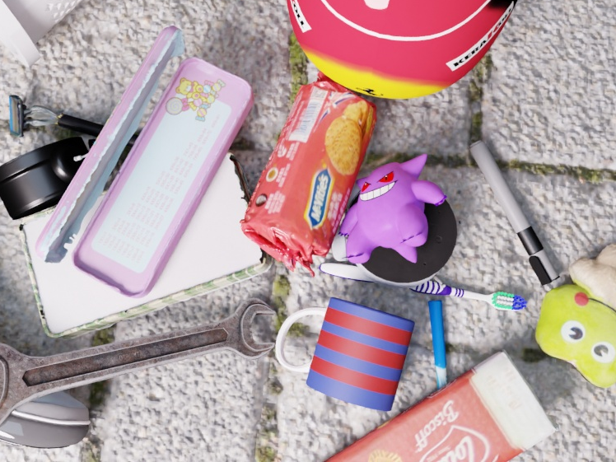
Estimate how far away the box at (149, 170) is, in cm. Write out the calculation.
Opposite edges: (180, 29), (44, 261)
True size across the view: about 22.0 cm
Apparent size = sqrt((180 - 44)^2 + (261 - 29)^2) = 269 px
Focal length: about 760 px
Depth = focal length * true size / apparent size = 760 * 22.0 / 269 = 62.2 cm
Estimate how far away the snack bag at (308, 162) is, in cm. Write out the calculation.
Opposite edges: (349, 90), (275, 259)
True size across the view: about 15.9 cm
Apparent size = sqrt((349 - 275)^2 + (259 - 90)^2) = 184 px
Depth = focal length * true size / apparent size = 760 * 15.9 / 184 = 65.7 cm
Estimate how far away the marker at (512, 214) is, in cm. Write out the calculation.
Opposite edges: (473, 143), (555, 286)
True size across the view: about 14.9 cm
Apparent size = sqrt((555 - 473)^2 + (286 - 143)^2) = 165 px
Depth = focal length * true size / apparent size = 760 * 14.9 / 165 = 68.6 cm
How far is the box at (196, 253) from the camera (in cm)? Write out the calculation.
Opposite edges: (29, 274), (246, 208)
True size across the view: about 20.3 cm
Apparent size = sqrt((246 - 29)^2 + (274 - 208)^2) = 227 px
Depth = focal length * true size / apparent size = 760 * 20.3 / 227 = 68.0 cm
